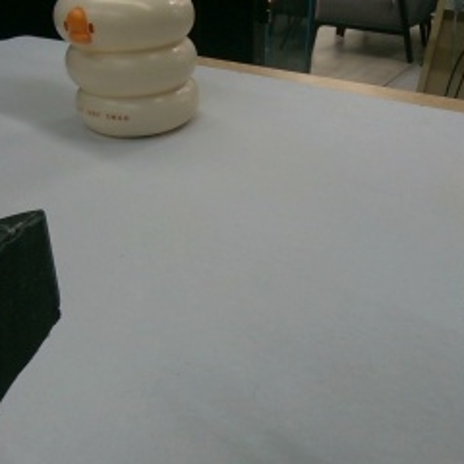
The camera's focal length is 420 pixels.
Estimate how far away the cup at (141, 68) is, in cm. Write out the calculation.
Actual size ≈ 9.6 cm
Edges: (66, 68), (194, 68)
Size in the image = 194 - 66 = 128 px
Depth = focal length * actual size / size in the image = 420 * 9.6 / 128 = 31.5 cm
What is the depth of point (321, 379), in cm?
15.8
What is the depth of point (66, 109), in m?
0.40
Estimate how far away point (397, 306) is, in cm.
18.7
